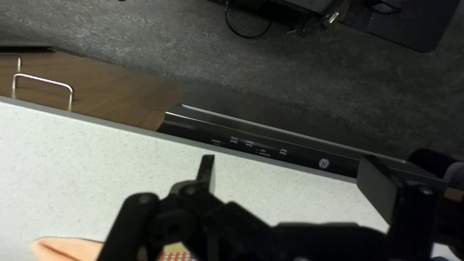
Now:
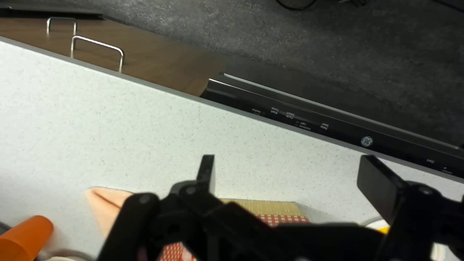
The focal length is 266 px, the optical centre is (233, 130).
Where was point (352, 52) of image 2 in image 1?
[305, 75]
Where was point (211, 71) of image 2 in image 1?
[169, 101]
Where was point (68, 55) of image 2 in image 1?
[9, 95]
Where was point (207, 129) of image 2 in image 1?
[166, 164]
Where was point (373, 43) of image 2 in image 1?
[323, 67]
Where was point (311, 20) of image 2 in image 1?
[266, 47]
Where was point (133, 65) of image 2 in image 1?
[85, 100]
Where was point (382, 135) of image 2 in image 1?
[337, 156]
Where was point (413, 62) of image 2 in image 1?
[359, 82]
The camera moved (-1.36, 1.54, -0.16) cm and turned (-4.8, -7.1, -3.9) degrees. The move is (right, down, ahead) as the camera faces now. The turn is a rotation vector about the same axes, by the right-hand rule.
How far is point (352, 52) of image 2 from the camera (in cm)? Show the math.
Same point in image 1: (305, 75)
Lens distortion: small
With the camera's turn undone = (305, 75) rotated by (4.8, 7.1, 3.9) degrees = (348, 55)
Disparity in x = 348 - 352 = -4 px, too small to triangulate
Estimated depth ≈ 127.3 cm
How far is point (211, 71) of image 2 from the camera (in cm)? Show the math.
Same point in image 1: (169, 101)
Lens distortion: small
With the camera's turn undone = (169, 101) rotated by (4.8, 7.1, 3.9) degrees = (205, 76)
Disparity in x = 205 - 211 = -6 px, too small to triangulate
Estimated depth ≈ 74.9 cm
